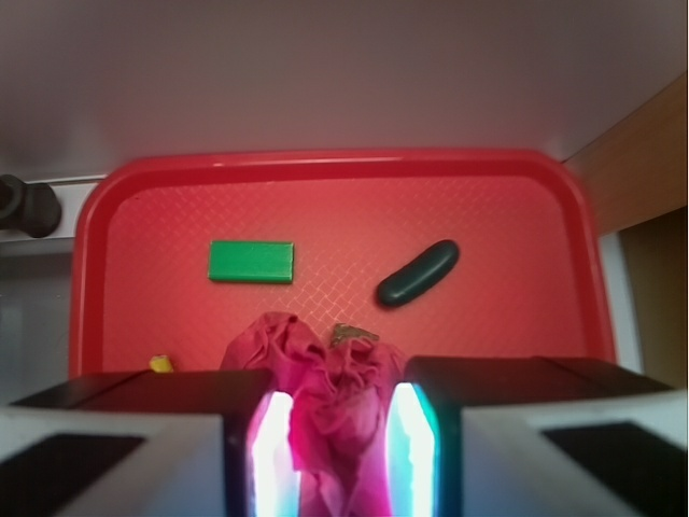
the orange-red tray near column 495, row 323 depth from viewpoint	0.281 metres
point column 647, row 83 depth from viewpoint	0.223 metres
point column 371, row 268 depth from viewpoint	0.283 metres
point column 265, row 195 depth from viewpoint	0.290 metres
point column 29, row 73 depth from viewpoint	0.189 metres
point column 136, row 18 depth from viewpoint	0.168 metres
